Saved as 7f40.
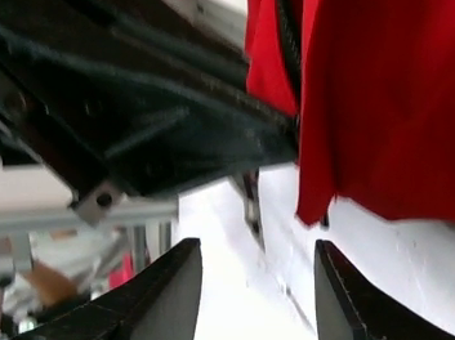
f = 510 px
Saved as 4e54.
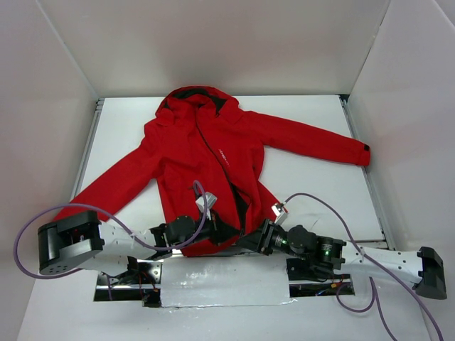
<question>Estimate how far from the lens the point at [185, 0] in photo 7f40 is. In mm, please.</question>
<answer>roughly 725 mm</answer>
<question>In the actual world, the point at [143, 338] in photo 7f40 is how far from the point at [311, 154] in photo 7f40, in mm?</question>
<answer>roughly 55 mm</answer>
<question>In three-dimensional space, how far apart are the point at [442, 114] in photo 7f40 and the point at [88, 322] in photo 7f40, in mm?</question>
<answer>roughly 89 mm</answer>
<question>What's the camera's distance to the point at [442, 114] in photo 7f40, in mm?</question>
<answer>roughly 116 mm</answer>
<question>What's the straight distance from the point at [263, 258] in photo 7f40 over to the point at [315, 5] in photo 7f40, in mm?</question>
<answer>roughly 366 mm</answer>
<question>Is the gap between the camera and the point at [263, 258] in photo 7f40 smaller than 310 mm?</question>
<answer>no</answer>
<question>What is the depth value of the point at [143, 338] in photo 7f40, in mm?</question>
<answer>roughly 87 mm</answer>
